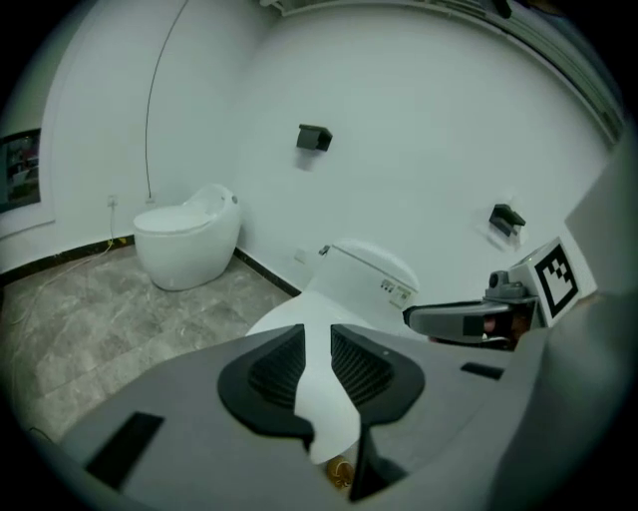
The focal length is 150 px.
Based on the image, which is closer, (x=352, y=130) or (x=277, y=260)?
(x=352, y=130)

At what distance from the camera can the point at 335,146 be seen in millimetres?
755

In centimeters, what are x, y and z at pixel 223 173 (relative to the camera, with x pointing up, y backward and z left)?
(72.8, -115.8, 86.1)

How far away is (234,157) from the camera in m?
1.072

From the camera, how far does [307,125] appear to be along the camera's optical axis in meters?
0.689

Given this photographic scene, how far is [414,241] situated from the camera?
70.2cm

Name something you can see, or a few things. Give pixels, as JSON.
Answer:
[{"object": "white lid", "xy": [317, 354]}]

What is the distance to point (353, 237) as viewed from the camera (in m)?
0.832

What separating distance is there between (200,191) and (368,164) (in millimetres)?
1098

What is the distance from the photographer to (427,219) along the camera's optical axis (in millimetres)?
653

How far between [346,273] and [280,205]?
27.16 inches

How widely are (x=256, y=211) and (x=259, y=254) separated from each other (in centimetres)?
33.7

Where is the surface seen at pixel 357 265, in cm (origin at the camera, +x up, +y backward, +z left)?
(-5.0, -54.4, -14.7)

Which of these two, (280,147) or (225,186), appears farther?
(225,186)

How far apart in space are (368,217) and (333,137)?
0.512m

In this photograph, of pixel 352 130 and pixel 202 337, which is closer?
pixel 202 337

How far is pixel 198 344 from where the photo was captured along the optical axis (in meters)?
0.549

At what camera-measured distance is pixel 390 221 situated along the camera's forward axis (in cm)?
73.2
